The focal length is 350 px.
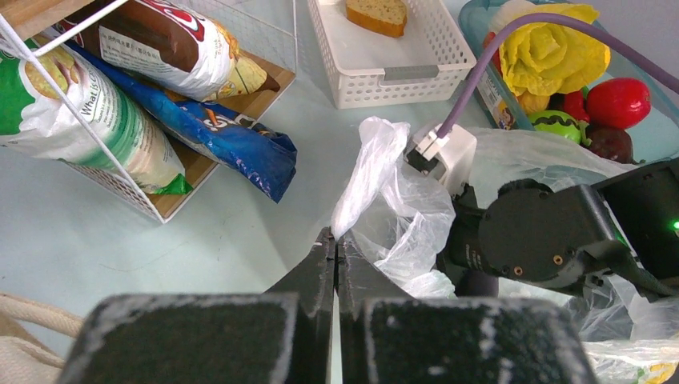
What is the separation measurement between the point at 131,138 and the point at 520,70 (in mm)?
496

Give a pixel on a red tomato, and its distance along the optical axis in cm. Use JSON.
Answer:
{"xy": [618, 100], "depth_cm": 47.6}

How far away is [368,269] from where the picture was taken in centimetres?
9.8

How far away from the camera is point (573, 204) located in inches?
7.44

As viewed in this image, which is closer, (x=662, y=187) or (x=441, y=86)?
(x=662, y=187)

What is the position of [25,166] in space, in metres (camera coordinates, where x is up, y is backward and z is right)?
(0.033, -0.429, -0.398)

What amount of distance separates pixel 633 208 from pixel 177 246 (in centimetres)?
42.7

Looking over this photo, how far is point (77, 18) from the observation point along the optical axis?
23.8 cm

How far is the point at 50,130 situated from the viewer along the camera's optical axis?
0.269 m

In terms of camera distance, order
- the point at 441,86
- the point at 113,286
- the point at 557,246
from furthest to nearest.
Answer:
the point at 441,86 → the point at 113,286 → the point at 557,246

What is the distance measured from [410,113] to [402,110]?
0.013 metres

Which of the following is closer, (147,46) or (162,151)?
(147,46)

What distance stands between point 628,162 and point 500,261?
39.5 cm

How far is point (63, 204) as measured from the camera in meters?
0.410

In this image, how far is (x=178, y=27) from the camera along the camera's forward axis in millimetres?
306

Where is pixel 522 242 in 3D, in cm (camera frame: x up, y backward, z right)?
(-3.0, -20.2, 10.6)

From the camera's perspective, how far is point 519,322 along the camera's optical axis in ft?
0.108

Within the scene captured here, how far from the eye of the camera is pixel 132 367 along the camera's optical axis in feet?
0.100
